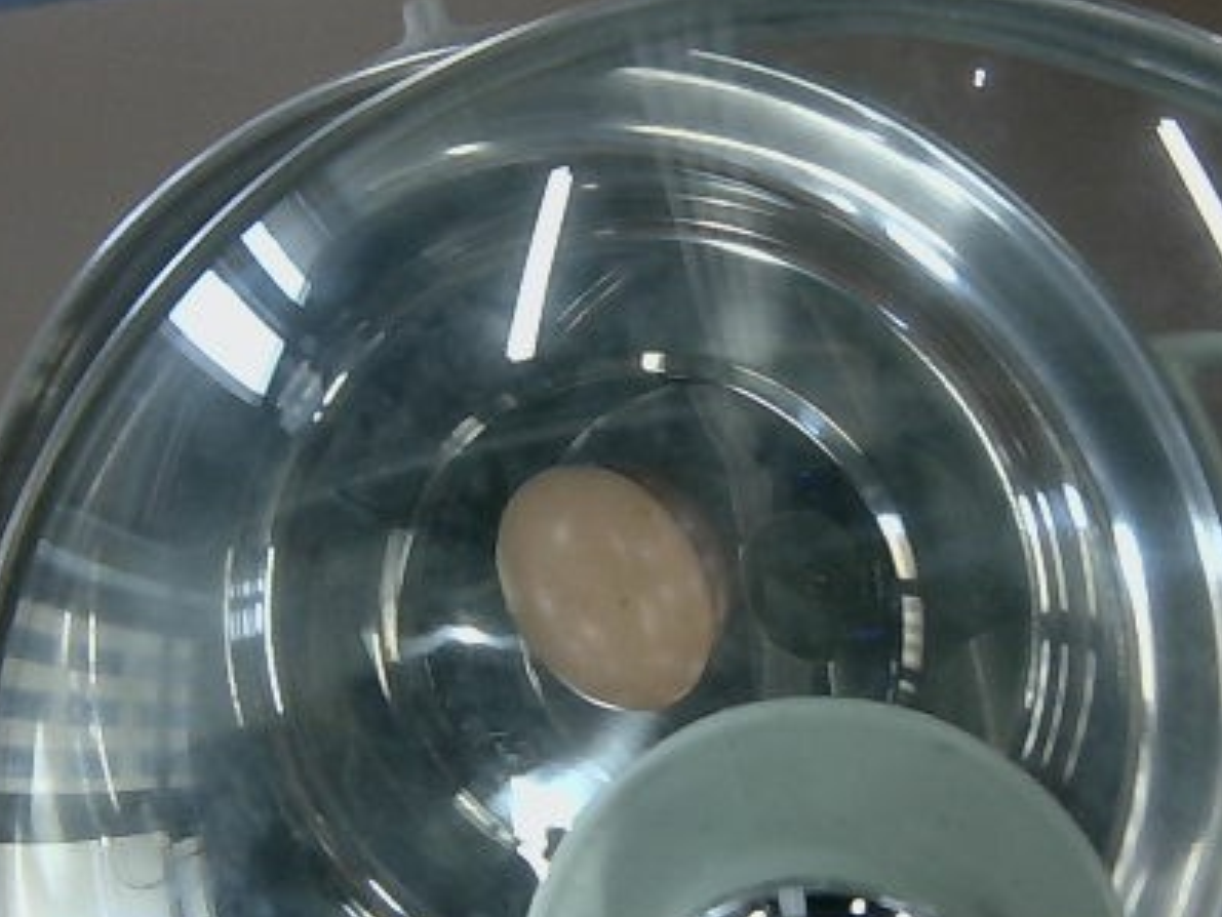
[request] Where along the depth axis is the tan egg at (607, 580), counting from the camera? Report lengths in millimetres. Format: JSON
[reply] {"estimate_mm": 300}
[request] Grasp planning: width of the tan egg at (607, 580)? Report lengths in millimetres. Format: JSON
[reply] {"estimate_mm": 55}
